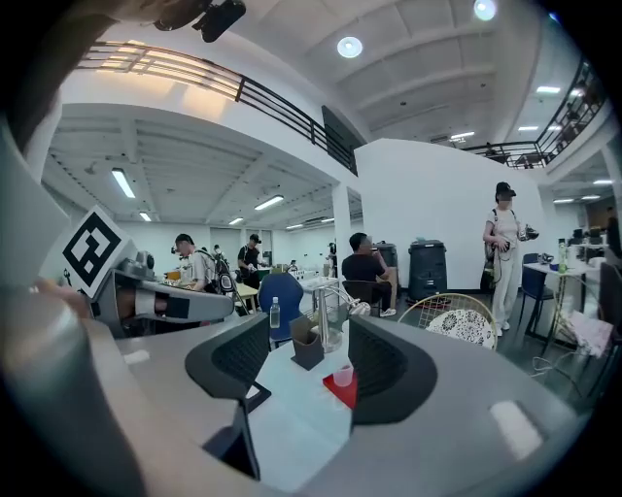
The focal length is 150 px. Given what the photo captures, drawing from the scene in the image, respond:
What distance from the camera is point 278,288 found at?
49.61 inches

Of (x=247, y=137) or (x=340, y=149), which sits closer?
(x=247, y=137)

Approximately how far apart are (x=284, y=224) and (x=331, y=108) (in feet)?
13.905

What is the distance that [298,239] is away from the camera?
6.095 metres

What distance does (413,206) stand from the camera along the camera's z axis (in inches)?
98.40

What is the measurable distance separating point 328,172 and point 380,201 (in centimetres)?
139.9

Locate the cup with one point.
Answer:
(342,374)

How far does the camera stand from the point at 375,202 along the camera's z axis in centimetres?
306.4

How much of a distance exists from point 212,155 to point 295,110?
1677 millimetres

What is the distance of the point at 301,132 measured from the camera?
7.286ft

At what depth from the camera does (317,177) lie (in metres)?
2.505

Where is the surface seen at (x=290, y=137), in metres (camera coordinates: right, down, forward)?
(-0.280, -1.527, 1.816)

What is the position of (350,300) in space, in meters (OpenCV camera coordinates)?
(0.127, 0.176, 0.433)

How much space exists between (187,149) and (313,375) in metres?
2.818

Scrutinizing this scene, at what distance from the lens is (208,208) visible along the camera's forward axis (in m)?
4.111

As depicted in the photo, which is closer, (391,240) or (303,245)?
(391,240)

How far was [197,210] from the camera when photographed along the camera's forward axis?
4.096 metres

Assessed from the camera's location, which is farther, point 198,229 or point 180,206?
point 198,229
